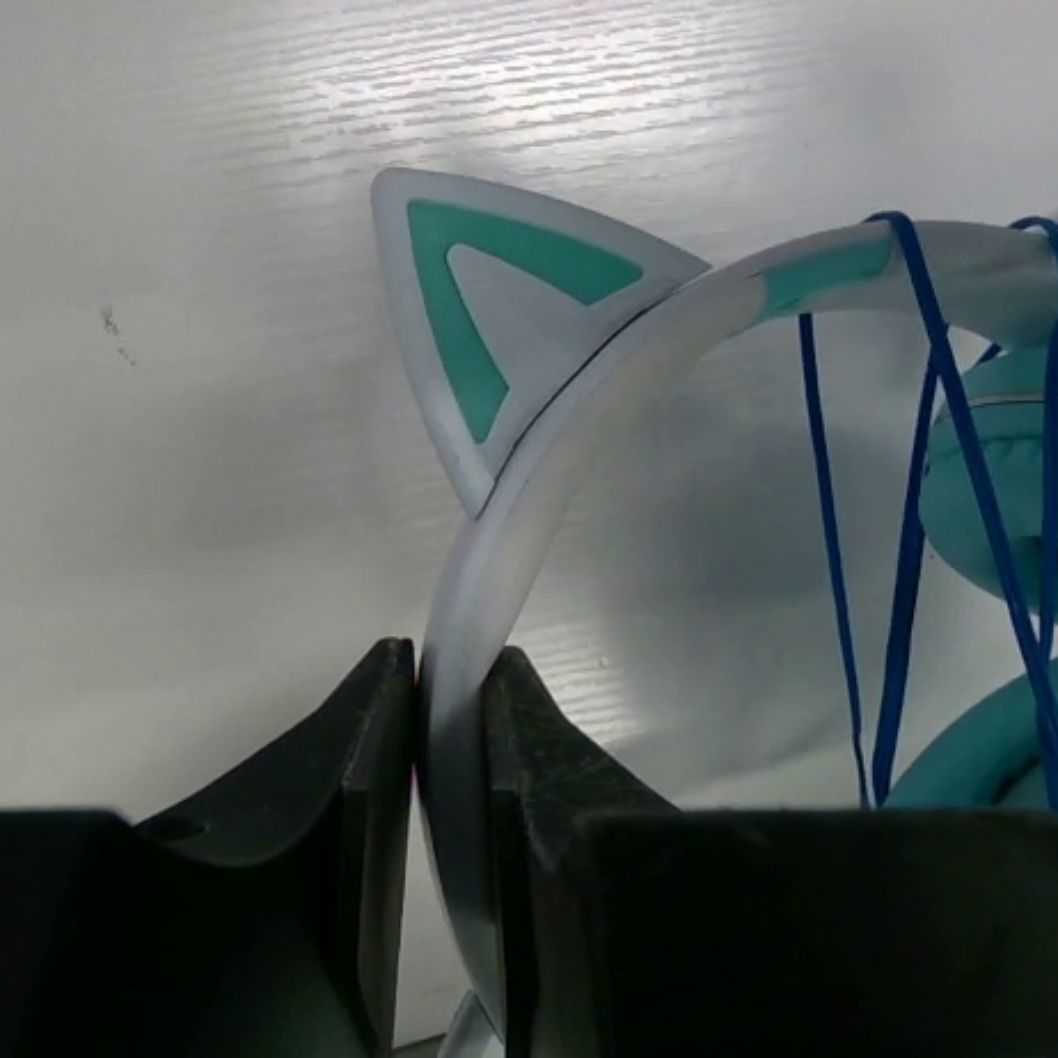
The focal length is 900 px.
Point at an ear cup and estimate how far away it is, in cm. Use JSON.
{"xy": [1006, 388], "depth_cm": 14.2}
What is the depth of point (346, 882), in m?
0.08
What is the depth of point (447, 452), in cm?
11.8
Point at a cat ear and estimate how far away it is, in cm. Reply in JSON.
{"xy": [511, 285], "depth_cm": 11.5}
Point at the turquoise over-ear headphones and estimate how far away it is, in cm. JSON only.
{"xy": [548, 319], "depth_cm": 11.6}
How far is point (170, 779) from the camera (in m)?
0.21
